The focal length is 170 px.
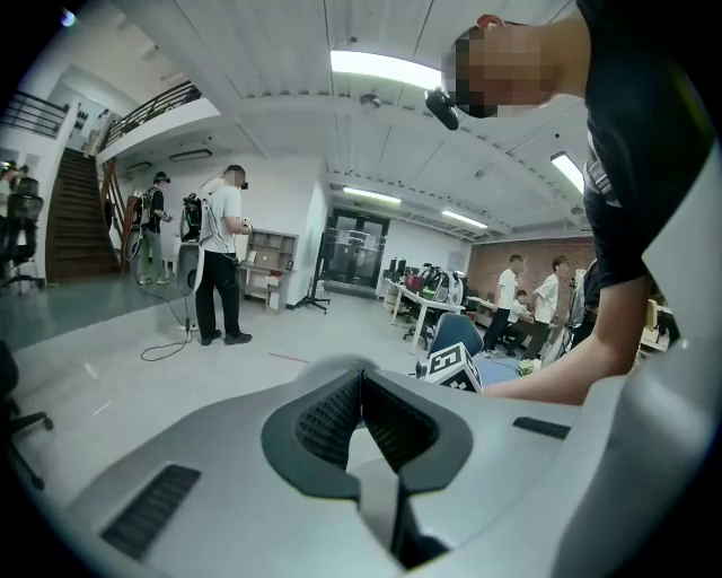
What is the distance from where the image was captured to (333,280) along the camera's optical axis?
4.803 metres

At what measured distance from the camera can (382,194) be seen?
3.241 meters

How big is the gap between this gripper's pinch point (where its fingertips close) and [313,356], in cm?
187.9

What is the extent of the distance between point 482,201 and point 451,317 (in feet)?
11.585

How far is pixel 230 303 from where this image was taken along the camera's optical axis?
144.3 cm

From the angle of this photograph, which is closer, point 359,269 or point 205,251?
point 205,251

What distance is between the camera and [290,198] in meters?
2.714

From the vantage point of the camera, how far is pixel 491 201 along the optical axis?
2955 mm

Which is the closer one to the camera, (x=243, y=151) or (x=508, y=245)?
(x=243, y=151)

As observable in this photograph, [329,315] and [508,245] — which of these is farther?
[508,245]

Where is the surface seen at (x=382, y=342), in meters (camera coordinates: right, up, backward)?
(0.346, -0.846, -2.456)

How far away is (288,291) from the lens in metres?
2.899

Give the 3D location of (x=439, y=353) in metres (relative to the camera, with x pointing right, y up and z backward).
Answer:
(0.138, -0.118, -0.269)

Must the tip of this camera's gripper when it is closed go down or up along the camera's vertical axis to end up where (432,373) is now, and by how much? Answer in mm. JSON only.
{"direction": "down", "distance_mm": 76}

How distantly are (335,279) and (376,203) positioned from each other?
2.380 meters

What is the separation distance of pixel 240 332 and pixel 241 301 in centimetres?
134.7

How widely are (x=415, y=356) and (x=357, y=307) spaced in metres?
2.006

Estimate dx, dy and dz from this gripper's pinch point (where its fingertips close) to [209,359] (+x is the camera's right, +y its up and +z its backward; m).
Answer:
(-1.404, -0.632, -1.100)

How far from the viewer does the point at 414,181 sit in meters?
3.140

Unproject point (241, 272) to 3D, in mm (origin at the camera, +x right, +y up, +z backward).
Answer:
(-2107, 237, -2708)

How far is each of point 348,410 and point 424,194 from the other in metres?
4.395

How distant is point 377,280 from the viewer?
4838 millimetres

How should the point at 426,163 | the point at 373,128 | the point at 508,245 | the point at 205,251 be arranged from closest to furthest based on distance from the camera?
the point at 205,251 < the point at 373,128 < the point at 426,163 < the point at 508,245

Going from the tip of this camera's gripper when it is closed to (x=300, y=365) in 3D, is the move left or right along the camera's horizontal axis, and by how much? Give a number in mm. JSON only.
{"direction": "left", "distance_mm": 599}

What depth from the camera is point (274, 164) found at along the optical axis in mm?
2603

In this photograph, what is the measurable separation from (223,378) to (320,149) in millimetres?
3544

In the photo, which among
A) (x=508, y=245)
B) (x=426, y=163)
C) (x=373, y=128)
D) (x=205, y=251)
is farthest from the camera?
(x=508, y=245)
